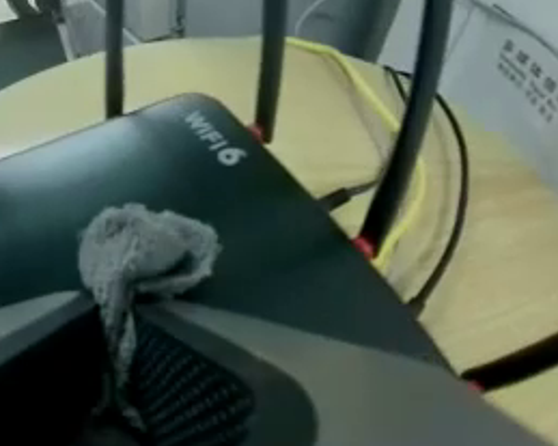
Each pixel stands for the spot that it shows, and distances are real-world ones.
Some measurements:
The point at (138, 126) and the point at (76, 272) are 9 centimetres apart.
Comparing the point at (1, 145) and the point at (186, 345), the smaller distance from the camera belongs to the point at (186, 345).
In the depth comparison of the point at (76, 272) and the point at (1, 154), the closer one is the point at (76, 272).
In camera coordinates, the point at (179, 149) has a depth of 16 centimetres.
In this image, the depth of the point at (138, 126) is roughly 16 centimetres.
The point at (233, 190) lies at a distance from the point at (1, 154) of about 17 centimetres.
